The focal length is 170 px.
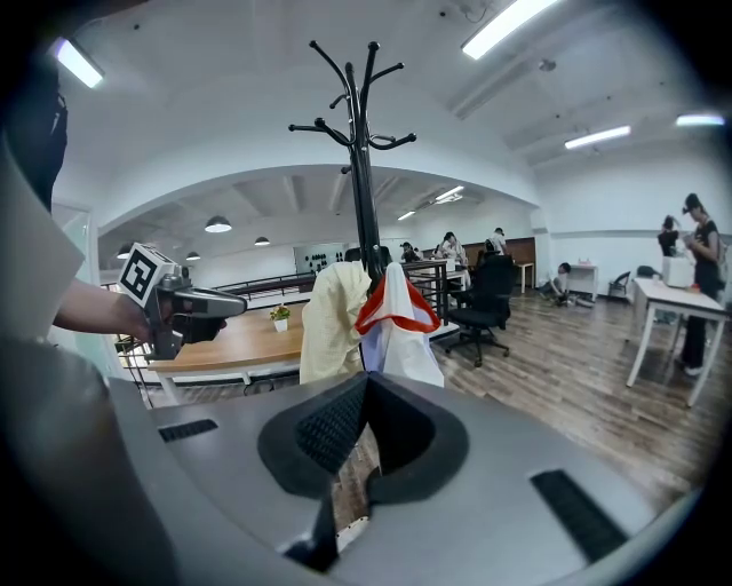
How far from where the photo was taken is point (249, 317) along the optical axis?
4.021 feet

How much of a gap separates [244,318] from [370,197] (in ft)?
4.55

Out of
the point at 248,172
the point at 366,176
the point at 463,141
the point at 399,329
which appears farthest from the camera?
the point at 463,141

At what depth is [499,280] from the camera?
1659 millimetres

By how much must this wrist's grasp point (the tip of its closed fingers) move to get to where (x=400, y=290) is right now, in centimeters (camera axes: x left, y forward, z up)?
(-5.8, 16.5, 5.4)

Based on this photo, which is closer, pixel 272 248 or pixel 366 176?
pixel 366 176

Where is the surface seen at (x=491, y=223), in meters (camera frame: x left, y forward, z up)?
(-3.739, 4.431, 2.042)

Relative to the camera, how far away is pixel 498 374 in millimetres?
1238

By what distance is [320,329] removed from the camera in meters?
0.39

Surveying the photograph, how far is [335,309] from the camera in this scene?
1.295 ft

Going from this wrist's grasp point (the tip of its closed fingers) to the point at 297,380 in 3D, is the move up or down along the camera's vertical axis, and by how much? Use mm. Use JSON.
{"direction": "down", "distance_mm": 844}

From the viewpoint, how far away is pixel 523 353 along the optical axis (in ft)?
4.64

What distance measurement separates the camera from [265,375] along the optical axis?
1532 millimetres

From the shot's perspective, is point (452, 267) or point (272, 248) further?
point (272, 248)

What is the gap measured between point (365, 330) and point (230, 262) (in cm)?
772.3

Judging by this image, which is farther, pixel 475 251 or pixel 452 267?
pixel 475 251

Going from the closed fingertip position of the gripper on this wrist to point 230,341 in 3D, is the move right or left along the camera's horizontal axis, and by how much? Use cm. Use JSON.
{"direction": "left", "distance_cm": 74.8}

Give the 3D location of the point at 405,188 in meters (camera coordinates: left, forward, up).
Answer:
(-1.169, 4.949, 3.245)

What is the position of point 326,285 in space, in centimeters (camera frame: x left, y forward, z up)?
(9.7, 39.4, 1.2)

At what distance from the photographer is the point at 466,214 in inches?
205.13

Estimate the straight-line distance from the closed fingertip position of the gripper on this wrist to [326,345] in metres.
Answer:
0.31

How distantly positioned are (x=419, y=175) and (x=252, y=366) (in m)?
2.53

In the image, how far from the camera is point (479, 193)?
4.25 meters

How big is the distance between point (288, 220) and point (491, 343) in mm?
7079

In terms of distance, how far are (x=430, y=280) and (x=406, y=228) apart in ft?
15.60

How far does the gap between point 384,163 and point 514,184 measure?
2.82 metres

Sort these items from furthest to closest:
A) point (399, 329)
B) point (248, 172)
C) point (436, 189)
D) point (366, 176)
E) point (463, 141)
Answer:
1. point (436, 189)
2. point (463, 141)
3. point (248, 172)
4. point (366, 176)
5. point (399, 329)
